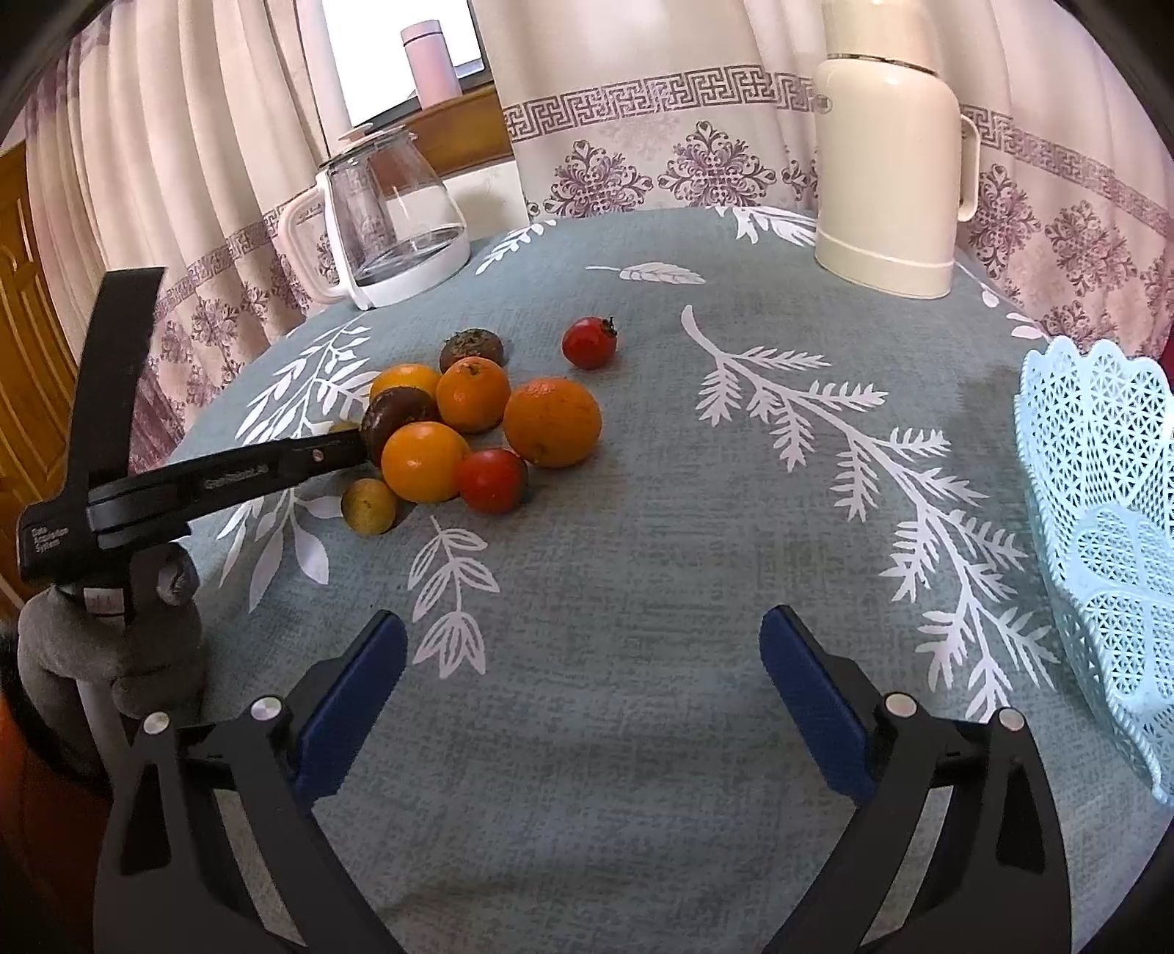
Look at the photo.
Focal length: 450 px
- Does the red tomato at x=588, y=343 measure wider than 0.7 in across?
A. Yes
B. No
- A.
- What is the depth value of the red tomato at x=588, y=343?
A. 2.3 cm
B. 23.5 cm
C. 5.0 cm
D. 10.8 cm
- B.
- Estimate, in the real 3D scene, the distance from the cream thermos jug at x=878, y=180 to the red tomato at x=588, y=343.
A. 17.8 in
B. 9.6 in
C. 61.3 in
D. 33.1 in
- B.
